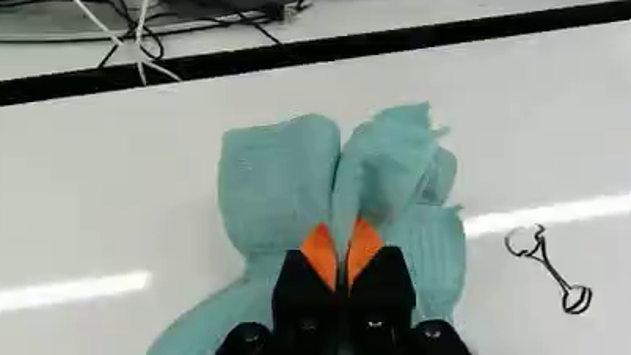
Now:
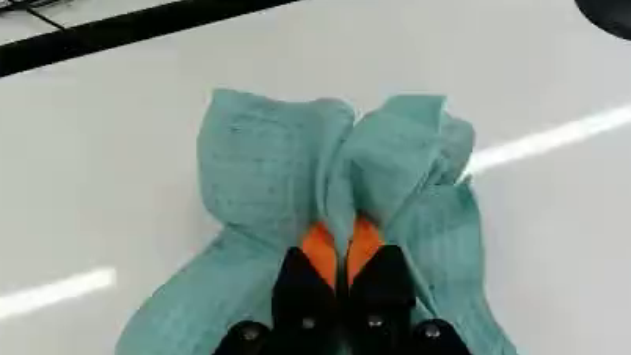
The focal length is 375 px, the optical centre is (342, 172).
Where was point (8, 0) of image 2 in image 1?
[240, 16]
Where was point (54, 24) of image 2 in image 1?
[273, 39]
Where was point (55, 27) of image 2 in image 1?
[274, 41]
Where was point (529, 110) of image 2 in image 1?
out of view
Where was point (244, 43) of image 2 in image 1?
[423, 71]
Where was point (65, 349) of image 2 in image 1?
hidden
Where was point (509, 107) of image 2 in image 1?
out of view
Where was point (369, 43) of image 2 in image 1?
[529, 83]
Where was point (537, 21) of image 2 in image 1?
out of view
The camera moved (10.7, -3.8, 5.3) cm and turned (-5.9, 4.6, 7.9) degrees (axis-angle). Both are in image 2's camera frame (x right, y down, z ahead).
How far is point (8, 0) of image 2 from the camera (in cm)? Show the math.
Same point in image 1: (240, 16)
Lens distortion: small
With the camera's turn undone = (240, 16) rotated by (5.9, -4.6, -7.9) degrees = (176, -17)
Shift in x = 176 - 8 = 168 px
Pixels from centre = 176 - 342 = -166 px
Depth = (focal length * move right - pixels from centre * move ahead) / shift = (375 * 10.7 - (-166) * 5.3) / 168 = (4012.5 - (-879.8)) / 168 = 4892.3 / 168 = 29.1 cm
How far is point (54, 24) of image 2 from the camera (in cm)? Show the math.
Same point in image 1: (273, 39)
Lens distortion: small
With the camera's turn undone = (273, 39) rotated by (5.9, -4.6, -7.9) degrees = (216, 4)
Shift in x = 216 - 54 = 162 px
Pixels from centre = 216 - 342 = -126 px
Depth = (focal length * move right - pixels from centre * move ahead) / shift = (375 * 10.7 - (-126) * 5.3) / 162 = (4012.5 - (-667.8)) / 162 = 4680.3 / 162 = 28.9 cm
